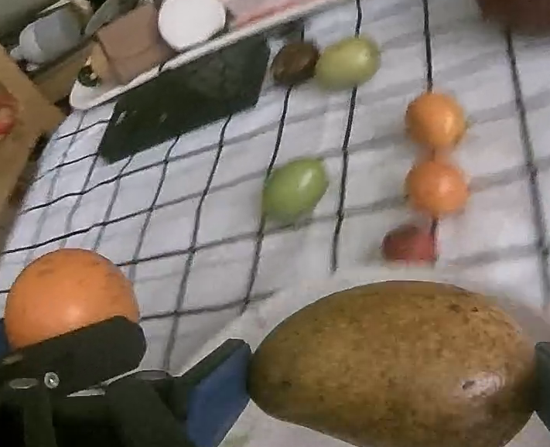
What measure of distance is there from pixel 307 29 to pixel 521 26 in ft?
0.567

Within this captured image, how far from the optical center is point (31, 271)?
7.87 inches

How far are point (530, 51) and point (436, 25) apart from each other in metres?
0.070

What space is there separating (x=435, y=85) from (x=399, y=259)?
11.3 centimetres

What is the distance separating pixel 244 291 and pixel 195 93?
0.594 feet

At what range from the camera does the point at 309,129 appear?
0.329 metres

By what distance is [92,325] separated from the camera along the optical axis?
0.614ft

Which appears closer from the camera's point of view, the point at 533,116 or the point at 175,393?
the point at 175,393

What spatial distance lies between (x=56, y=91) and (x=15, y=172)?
0.182 metres

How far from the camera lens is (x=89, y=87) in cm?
53.5

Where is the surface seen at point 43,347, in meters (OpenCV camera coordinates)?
(-0.073, 0.038, 0.168)

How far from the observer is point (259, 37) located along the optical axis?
0.404 m

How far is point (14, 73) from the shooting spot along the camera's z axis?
2.841 feet

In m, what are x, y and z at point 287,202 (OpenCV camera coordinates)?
(0.006, -0.010, 0.280)

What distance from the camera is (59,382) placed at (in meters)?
0.164

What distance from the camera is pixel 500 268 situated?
0.215 m

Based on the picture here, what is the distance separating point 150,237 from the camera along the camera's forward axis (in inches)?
13.98

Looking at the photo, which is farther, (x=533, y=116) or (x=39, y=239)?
(x=39, y=239)

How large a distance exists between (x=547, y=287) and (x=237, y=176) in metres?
0.194

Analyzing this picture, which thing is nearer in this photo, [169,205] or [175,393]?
[175,393]

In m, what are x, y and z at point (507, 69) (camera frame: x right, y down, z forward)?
(0.116, -0.079, 0.270)

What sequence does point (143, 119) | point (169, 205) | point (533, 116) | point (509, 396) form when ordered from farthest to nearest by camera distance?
point (143, 119)
point (169, 205)
point (533, 116)
point (509, 396)

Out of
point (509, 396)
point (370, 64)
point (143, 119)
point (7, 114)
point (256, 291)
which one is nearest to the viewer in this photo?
point (509, 396)
